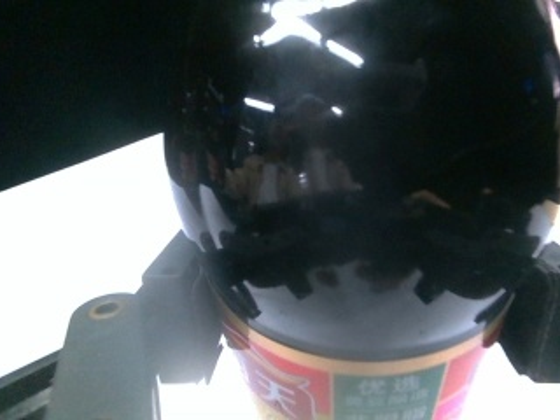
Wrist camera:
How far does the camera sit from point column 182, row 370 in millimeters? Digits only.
76
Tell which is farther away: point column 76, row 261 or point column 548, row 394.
point column 76, row 261
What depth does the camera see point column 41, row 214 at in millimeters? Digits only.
346
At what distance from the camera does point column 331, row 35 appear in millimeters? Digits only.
41
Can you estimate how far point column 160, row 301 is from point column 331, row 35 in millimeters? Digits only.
53
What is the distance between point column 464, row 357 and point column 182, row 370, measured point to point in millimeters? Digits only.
53
